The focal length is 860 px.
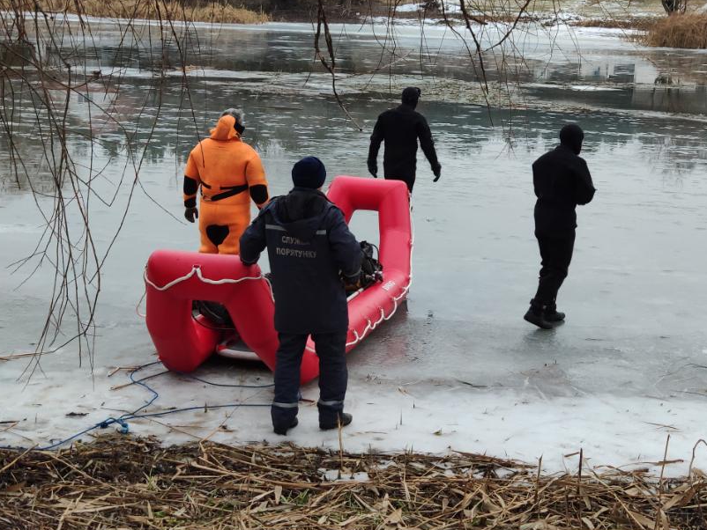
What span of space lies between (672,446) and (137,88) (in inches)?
582

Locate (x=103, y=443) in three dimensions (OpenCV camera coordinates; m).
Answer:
(-1.16, 0.83, 4.00)

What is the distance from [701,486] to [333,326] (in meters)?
1.79

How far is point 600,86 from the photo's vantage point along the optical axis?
20612mm

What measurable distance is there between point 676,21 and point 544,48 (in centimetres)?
458

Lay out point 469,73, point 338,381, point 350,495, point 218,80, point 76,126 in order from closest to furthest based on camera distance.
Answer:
point 350,495
point 338,381
point 76,126
point 218,80
point 469,73

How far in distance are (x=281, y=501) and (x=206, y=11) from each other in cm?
200

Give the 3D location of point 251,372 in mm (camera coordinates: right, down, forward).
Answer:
(-593, 629, 5006)

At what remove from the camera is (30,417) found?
4.26 meters

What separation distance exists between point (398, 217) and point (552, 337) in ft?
5.09

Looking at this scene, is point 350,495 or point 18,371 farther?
point 18,371

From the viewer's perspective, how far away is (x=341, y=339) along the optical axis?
4.29m

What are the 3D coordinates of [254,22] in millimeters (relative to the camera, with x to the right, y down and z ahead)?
(-4470, -10945, 38613)

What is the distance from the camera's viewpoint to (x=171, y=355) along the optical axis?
4.77 meters

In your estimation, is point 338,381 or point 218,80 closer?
point 338,381

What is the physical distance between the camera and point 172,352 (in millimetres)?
4756

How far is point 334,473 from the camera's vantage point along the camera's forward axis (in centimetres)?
380

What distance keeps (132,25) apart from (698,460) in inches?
123

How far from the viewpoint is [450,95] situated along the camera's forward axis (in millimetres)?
18000

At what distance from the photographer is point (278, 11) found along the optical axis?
19.8ft

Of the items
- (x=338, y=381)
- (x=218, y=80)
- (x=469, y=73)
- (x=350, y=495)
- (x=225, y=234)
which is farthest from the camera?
(x=469, y=73)

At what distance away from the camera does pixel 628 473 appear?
3.79 metres

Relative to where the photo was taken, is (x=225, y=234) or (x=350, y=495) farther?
(x=225, y=234)
